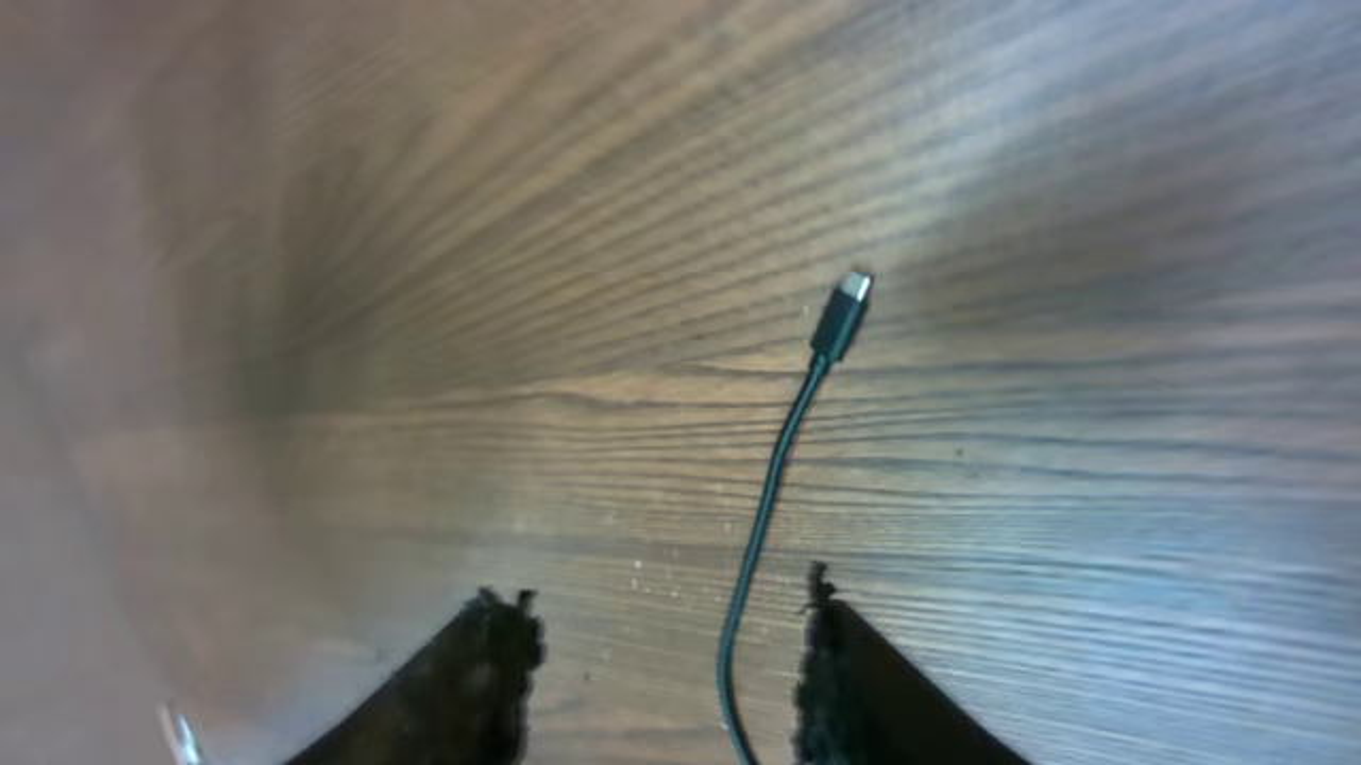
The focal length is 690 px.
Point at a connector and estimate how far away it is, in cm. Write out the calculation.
Location: (847, 300)
Edges: (822, 356), (864, 272)
Size in the image = sqrt((864 - 822)^2 + (356 - 272)^2) = 94 px
Real size: about 2.9 cm
Depth = focal length * real size / size in the image = 690 * 2.9 / 94 = 21.3 cm
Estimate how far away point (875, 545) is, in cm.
23.4
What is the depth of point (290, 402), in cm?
41.6
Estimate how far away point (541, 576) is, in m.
0.336
